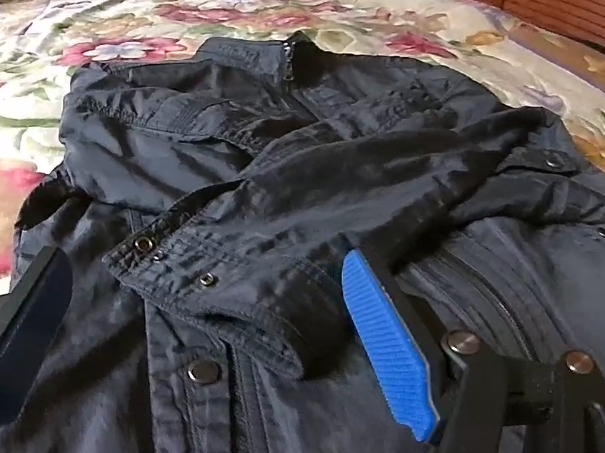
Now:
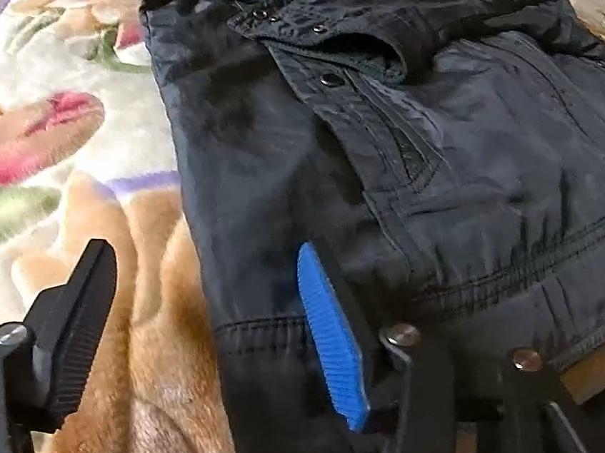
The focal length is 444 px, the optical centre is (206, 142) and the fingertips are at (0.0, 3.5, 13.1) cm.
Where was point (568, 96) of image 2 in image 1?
[539, 330]
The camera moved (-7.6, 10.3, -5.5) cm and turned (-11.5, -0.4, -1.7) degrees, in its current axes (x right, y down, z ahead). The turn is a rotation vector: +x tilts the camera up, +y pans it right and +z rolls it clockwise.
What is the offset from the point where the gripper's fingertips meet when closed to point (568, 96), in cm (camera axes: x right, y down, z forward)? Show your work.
Same point in image 1: (539, 330)
Lens distortion: too large to triangulate
Depth ≈ 21.3 cm
Right of the camera ≈ 23.3 cm
Down from the camera ≈ -2.9 cm
Offset = (right, down, depth) - fingertips = (23.3, -2.9, 21.3) - (0.0, 3.5, 13.1) = (23.3, -6.4, 8.2) cm
Between the fingers? no
